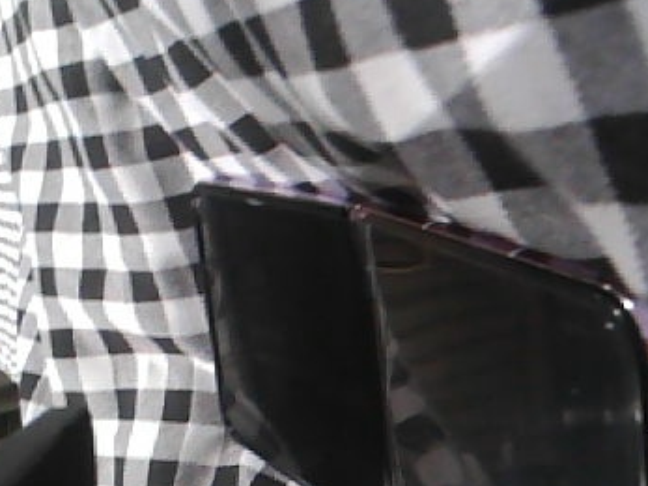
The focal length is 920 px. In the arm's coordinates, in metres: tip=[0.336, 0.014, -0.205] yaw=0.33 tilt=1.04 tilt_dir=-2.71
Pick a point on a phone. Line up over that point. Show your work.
Phone: pixel (523, 477)
Where the gripper would land: (534, 421)
Offset right in the picture ≈ 0.001 m
Offset up in the picture ≈ -0.010 m
Picture right, in the arm's axes = (cos(yaw), sin(yaw)) = (cos(0.33), sin(0.33)) = (0.946, 0.324)
Picture up, in the arm's axes = (-sin(yaw), cos(yaw)) = (-0.324, 0.946)
Move = offset right × picture right + offset up × picture up = 0.001 × (0.946, 0.324) + (-0.010) × (-0.324, 0.946) = (0.004, -0.009) m
Target = tip + move = (0.336, 0.014) + (0.004, -0.009) = (0.340, 0.005) m
Distance to move = √(0.004² + (-0.009)²) = 0.010 m
Lined up before the move (within 0.02 m)? 0.010 < 0.02, so yes
